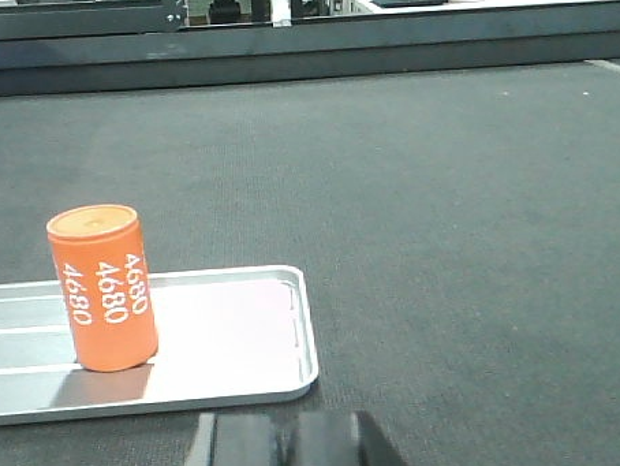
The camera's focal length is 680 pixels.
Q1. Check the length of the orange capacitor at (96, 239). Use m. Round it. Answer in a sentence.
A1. The longest measurement of the orange capacitor at (96, 239) is around 0.09 meters.

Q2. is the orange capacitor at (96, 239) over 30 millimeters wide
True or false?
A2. True

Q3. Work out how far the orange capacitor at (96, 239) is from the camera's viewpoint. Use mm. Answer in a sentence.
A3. The camera is separated from the orange capacitor at (96, 239) by 338 millimeters.

